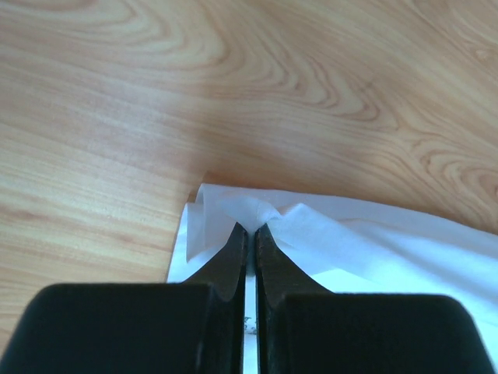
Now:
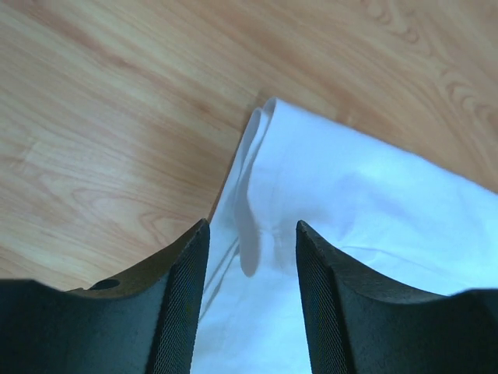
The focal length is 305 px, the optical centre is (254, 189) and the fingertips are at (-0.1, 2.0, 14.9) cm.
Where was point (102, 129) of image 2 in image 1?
[23, 273]
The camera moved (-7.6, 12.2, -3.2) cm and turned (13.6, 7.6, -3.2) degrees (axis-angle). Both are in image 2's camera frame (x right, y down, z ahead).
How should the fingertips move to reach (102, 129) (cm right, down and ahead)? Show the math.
Match in image 1: (23, 273)
Lens distortion: small
Corrected for the turn = (23, 273) rotated by (-13.6, -7.6, 3.2) degrees = (-87, 358)
Shift in y = 358 - 129 = 229 px
Pixels from centre = 358 - 189 = 169 px
Depth = (focal length · move down - pixels from centre · move ahead) / shift = (305 · 12.2 - 169 · (-3.2)) / 229 = (3721 - (-540.8)) / 229 = 4261.8 / 229 = 18.6 cm
Right of the camera = (x - centre x) · depth / focal length = (102 - 254) · 18.6 / 305 = -9.3 cm
Down from the camera = (y - centre y) · depth / focal length = (129 - 189) · 18.6 / 305 = -3.7 cm
From the fingertips = (right, down, depth) - fingertips = (-9.3, -3.7, 18.6) - (-0.1, 2.0, 14.9) = (-9.2, -5.7, 3.7) cm
Between the fingers? no
